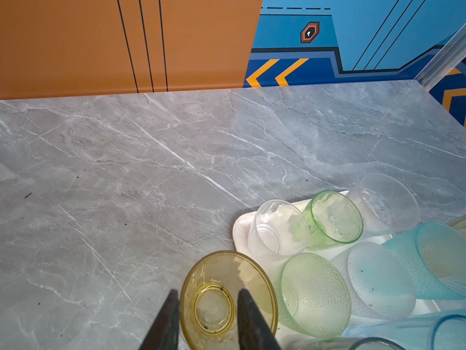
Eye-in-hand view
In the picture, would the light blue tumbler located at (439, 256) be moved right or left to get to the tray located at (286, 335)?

left

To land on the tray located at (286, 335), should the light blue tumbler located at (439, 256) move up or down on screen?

down

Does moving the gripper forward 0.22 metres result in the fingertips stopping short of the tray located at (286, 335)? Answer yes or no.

no

